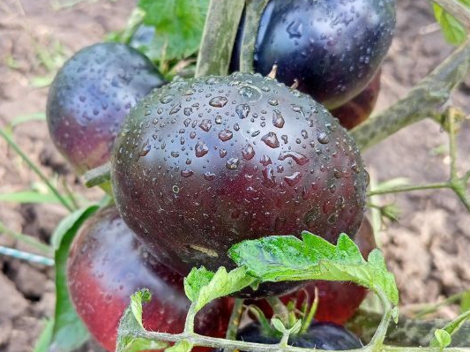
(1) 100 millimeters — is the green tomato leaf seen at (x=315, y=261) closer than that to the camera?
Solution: nope
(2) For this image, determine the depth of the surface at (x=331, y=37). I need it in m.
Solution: 0.340 meters
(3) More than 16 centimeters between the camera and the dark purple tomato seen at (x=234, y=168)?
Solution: yep
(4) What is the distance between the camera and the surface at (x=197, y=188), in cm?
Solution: 28.9 centimeters
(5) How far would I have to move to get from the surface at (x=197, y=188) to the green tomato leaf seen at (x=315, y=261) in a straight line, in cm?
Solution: 4.6 centimeters
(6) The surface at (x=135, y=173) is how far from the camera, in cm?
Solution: 30.2 centimeters
